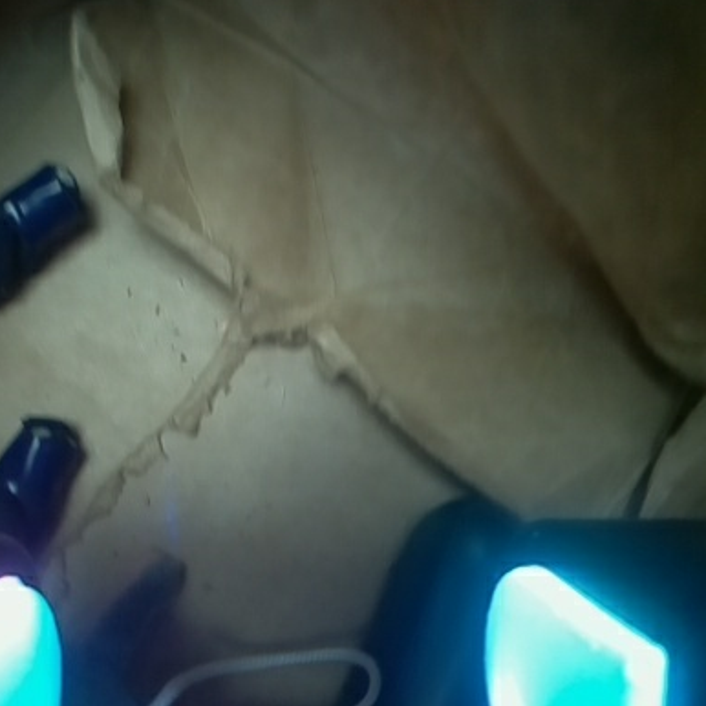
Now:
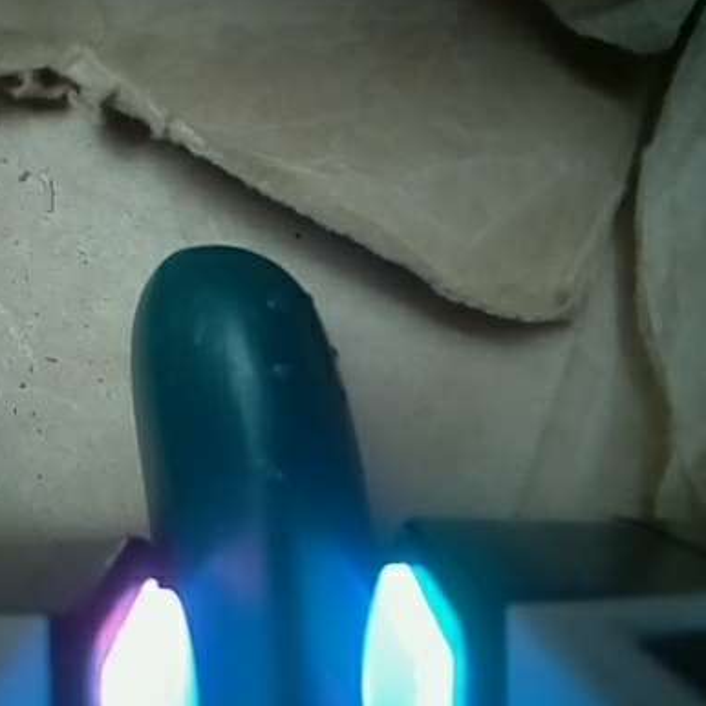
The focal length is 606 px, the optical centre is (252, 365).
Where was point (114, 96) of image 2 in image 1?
[348, 370]
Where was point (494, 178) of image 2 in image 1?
[569, 448]
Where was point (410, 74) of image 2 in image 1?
[529, 362]
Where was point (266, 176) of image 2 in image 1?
[429, 436]
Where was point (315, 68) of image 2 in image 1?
[468, 349]
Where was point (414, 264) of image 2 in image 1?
[507, 502]
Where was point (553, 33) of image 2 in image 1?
[634, 335]
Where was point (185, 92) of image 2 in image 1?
[384, 359]
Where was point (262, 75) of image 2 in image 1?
[433, 351]
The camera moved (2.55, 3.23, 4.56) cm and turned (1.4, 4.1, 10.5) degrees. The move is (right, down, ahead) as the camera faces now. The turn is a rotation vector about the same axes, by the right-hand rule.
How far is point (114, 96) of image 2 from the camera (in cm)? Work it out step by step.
Match in image 1: (348, 370)
Lens distortion: small
Without the rotation = (348, 370) rotated by (-1.4, -4.1, -10.5) degrees = (305, 371)
Parallax in y = 371 - 96 = 275 px
Pixels from centre = 371 - 365 = 6 px
Depth = (focal length × move down - pixels from centre × move ahead) / parallax = (606 × 3.23 - 6 × 4.56) / 275 = (1957.38 - 27.36) / 275 = 1930.02 / 275 = 7.0 cm
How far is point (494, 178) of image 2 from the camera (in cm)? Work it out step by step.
Match in image 1: (569, 448)
Lens distortion: small
Without the rotation = (569, 448) rotated by (-1.4, -4.1, -10.5) degrees = (527, 406)
Parallax in y = 406 - 178 = 228 px
Pixels from centre = 406 - 365 = 41 px
Depth = (focal length × move down - pixels from centre × move ahead) / parallax = (606 × 3.23 - 41 × 4.56) / 228 = (1957.38 - 186.96) / 228 = 1770.42 / 228 = 7.8 cm
